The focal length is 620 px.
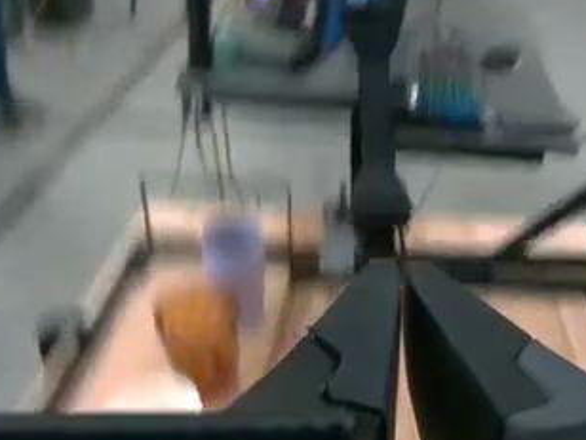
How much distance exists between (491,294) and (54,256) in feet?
6.246

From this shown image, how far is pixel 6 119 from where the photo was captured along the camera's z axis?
324.8 centimetres

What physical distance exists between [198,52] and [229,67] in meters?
0.076

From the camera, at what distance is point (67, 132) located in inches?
127.51

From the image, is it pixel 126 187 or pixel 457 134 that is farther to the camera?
pixel 126 187

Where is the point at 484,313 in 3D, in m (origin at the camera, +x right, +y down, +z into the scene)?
(0.026, 0.012, 0.082)

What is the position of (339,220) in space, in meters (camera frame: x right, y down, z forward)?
(0.079, -0.001, 1.020)

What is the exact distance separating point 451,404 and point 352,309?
1.8 centimetres

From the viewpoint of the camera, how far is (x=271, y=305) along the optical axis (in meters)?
0.837

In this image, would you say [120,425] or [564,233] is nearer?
[120,425]

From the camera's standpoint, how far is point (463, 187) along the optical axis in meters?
2.613

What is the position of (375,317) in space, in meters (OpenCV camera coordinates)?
(0.011, 0.013, 0.081)

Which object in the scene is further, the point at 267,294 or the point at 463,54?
the point at 463,54

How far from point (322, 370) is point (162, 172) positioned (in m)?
2.884

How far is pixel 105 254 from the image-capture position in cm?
238.2

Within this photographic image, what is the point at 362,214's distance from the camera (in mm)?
830

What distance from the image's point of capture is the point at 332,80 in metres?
1.195

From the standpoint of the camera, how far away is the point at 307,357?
7.1cm

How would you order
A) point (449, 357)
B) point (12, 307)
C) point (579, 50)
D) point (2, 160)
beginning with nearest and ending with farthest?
point (449, 357)
point (12, 307)
point (2, 160)
point (579, 50)

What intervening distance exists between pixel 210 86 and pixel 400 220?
1.759ft

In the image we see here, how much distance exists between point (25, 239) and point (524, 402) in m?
2.641

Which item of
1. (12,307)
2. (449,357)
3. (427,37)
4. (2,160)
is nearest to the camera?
(449,357)

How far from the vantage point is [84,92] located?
365.5 cm
